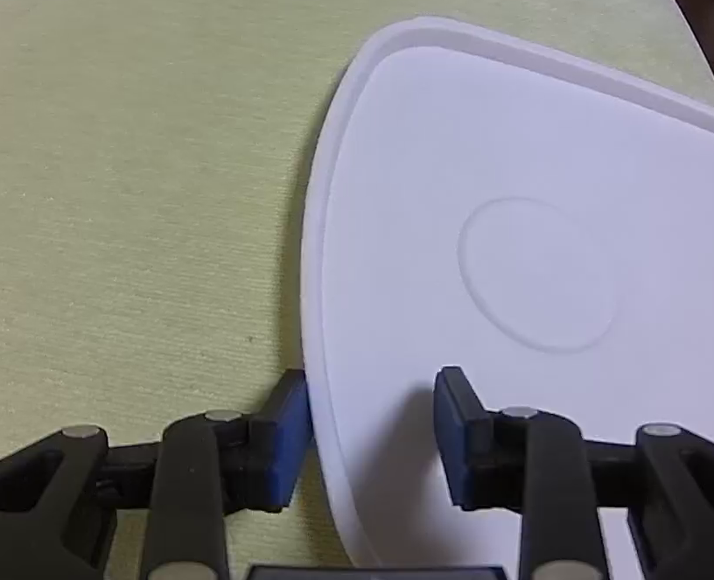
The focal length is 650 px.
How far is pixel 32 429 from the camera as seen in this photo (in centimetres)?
14.0

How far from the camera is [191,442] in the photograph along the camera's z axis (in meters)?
0.096

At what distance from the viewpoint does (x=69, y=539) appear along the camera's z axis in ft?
0.229

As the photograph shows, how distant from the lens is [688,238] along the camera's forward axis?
0.201 meters

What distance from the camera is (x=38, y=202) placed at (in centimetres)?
17.9

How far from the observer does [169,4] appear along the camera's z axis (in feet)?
0.807

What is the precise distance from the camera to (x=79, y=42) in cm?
22.4

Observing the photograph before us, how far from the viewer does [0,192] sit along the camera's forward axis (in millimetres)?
179

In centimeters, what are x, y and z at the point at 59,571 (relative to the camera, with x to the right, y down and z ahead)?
(-3.2, 3.1, 6.0)

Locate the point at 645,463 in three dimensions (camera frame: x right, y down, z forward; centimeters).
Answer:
(4.3, 2.7, 8.8)

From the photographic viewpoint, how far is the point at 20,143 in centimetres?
19.1

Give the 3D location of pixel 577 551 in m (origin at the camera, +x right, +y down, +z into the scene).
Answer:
(0.024, 0.030, 0.066)
